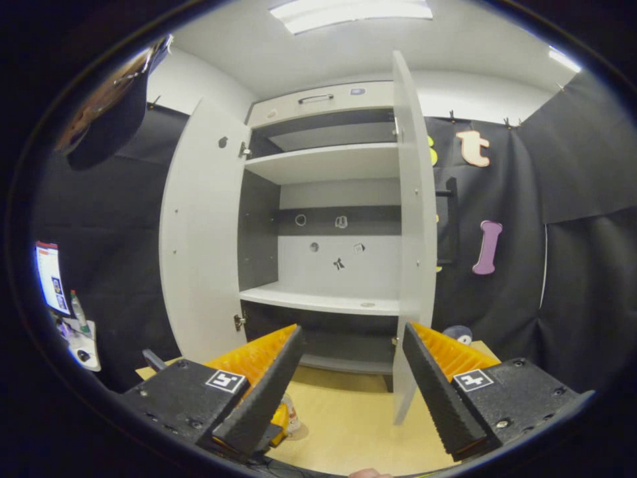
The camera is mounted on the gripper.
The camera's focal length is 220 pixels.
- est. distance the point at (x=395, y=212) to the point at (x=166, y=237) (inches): 27.9
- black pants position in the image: not in this picture
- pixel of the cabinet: (x=322, y=218)
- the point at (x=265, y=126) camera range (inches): 24.3
